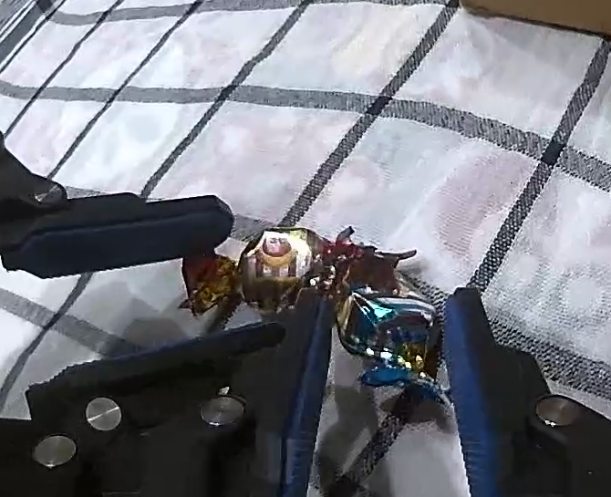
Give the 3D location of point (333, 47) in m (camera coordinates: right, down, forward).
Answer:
(0.009, -0.072, 0.194)

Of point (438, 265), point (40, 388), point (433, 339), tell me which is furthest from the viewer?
point (438, 265)

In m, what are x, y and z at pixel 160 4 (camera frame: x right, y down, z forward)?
(-0.074, -0.115, 0.249)

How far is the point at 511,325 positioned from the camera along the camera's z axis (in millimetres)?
135

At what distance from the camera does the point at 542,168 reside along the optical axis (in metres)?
0.147

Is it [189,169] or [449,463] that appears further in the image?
[189,169]

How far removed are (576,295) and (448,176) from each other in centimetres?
5.1

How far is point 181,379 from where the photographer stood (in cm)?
11.1

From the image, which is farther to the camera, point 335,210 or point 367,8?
point 367,8

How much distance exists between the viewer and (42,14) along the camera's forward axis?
0.298 metres

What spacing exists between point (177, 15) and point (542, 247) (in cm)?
19.1

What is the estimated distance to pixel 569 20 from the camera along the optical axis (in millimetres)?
154

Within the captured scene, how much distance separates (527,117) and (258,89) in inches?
3.79

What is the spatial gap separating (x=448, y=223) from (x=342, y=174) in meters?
0.037

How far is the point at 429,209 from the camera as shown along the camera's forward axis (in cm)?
15.6

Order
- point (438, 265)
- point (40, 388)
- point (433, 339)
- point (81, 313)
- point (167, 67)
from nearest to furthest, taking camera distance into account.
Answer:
point (40, 388), point (433, 339), point (438, 265), point (81, 313), point (167, 67)

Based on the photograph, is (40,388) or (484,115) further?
(484,115)

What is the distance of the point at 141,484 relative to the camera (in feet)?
0.232

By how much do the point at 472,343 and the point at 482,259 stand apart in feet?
0.162

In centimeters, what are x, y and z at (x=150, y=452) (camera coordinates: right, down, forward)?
(-2.3, 3.0, 7.7)

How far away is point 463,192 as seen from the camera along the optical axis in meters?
0.153

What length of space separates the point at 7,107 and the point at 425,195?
0.230 metres

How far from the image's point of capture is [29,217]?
4.94 inches
